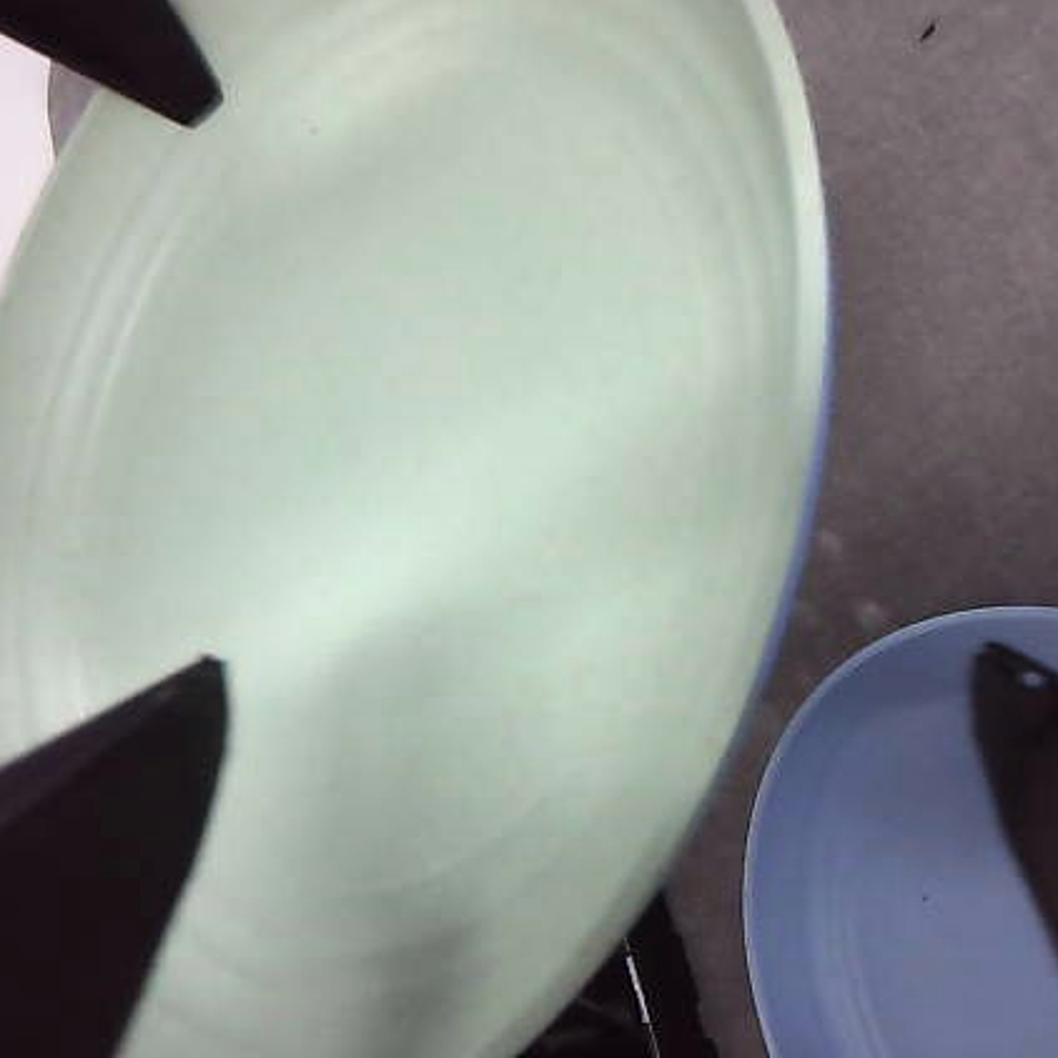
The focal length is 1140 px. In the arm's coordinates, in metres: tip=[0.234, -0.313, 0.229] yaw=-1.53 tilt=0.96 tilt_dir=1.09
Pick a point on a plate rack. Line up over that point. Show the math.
Plate rack: pixel (620, 1016)
Where the gripper would land: (645, 682)
Gap right in the picture ≈ -0.213 m
Gap up in the picture ≈ -0.151 m
Picture right, in the arm's axes = (cos(yaw), sin(yaw)) = (cos(-1.53), sin(-1.53)) = (0.041, -0.999)
Picture up, in the arm's axes = (-sin(yaw), cos(yaw)) = (0.999, 0.041)
Move = gap right × picture right + gap up × picture up = -0.213 × (0.041, -0.999) + (-0.151) × (0.999, 0.041) = (-0.160, 0.207) m
Target = tip + move = (0.234, -0.313) + (-0.160, 0.207) = (0.074, -0.106) m
Length of the move = √((-0.160)² + 0.207²) = 0.262 m
Already lined up (within 0.02 m)? 0.262 ≥ 0.02, so no
